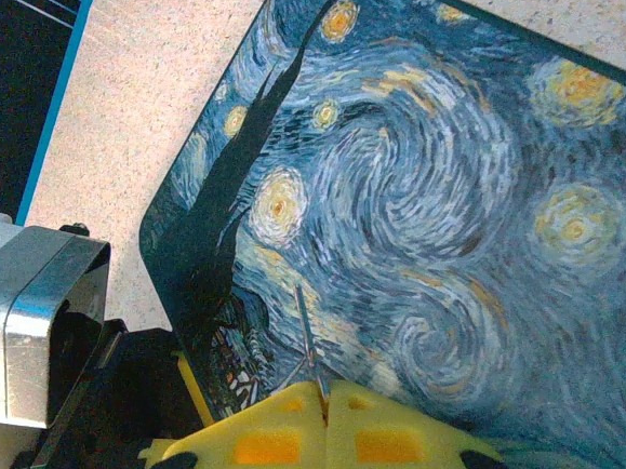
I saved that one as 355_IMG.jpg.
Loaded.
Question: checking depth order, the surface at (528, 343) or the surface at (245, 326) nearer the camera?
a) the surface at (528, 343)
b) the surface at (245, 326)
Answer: a

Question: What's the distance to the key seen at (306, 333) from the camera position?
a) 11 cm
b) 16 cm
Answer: a

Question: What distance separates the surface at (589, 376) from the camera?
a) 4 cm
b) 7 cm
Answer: b

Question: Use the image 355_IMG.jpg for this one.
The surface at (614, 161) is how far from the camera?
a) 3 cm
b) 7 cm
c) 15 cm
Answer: b

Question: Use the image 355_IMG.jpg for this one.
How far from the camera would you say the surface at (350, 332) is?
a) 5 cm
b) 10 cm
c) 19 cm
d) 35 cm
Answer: b

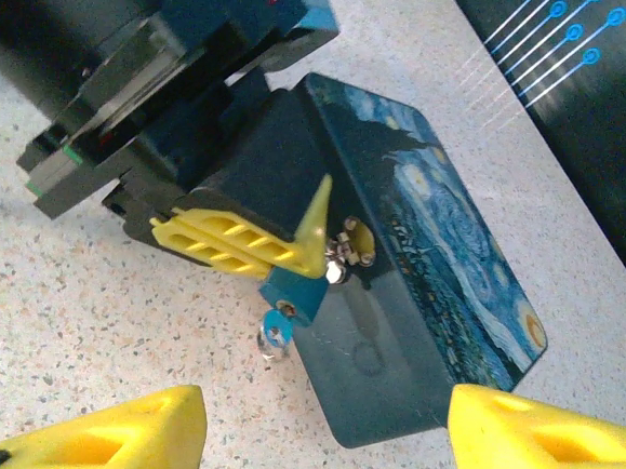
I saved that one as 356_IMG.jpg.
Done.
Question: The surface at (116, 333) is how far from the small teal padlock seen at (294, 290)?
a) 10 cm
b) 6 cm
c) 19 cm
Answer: a

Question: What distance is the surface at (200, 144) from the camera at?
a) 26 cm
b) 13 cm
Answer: b

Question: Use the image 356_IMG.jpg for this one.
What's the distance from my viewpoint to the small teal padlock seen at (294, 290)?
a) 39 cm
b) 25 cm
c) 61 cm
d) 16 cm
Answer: d

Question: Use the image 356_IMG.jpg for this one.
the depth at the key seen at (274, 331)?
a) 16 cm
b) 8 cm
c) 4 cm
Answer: a

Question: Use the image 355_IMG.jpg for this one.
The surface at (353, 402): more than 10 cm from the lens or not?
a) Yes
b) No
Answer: b

